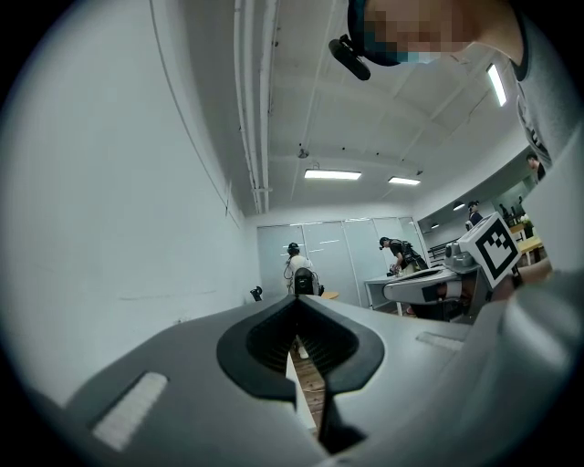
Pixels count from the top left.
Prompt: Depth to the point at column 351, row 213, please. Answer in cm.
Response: 355.0 centimetres.

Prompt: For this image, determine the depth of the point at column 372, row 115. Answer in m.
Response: 2.050 metres.

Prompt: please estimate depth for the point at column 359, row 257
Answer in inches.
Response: 125.5 inches.

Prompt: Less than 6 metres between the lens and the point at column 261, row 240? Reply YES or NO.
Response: YES.

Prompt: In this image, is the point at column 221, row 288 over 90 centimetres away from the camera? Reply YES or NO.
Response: YES.

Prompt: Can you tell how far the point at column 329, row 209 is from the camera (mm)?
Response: 3470 millimetres.

